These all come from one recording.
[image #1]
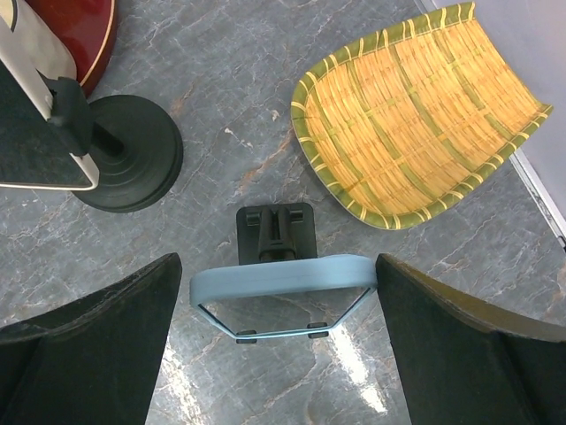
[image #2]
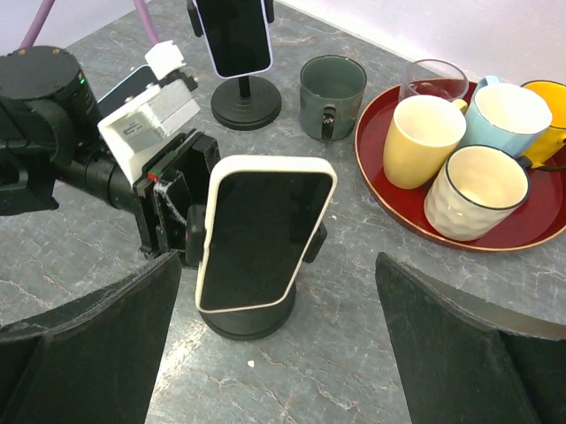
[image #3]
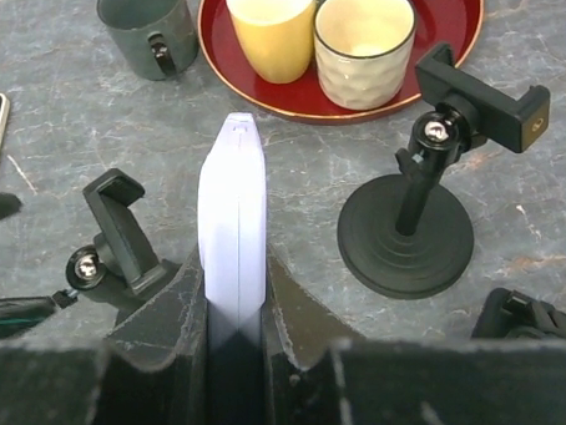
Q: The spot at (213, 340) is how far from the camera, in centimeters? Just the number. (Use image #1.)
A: 30.3
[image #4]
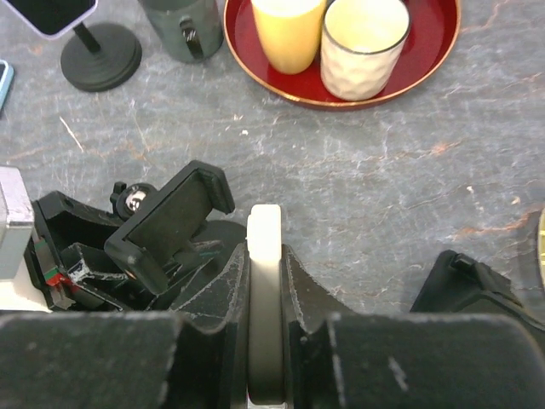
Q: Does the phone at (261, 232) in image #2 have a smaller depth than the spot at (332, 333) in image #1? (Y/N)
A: Y
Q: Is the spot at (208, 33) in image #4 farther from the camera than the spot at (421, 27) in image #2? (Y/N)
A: N
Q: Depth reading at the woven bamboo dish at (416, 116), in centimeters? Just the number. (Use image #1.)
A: 32.5
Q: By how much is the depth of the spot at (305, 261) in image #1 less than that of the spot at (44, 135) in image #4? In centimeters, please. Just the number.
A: 30.2
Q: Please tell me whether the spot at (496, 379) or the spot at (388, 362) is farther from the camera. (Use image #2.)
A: spot at (388, 362)
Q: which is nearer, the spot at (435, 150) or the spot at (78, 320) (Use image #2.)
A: spot at (78, 320)
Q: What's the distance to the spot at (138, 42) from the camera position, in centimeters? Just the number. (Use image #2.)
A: 64.6
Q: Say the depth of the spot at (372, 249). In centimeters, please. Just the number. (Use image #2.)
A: 42.7
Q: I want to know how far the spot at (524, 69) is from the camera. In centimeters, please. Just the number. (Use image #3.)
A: 49.3
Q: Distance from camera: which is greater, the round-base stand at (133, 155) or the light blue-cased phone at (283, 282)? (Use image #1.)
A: round-base stand
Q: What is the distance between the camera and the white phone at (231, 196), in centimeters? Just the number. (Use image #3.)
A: 9.8
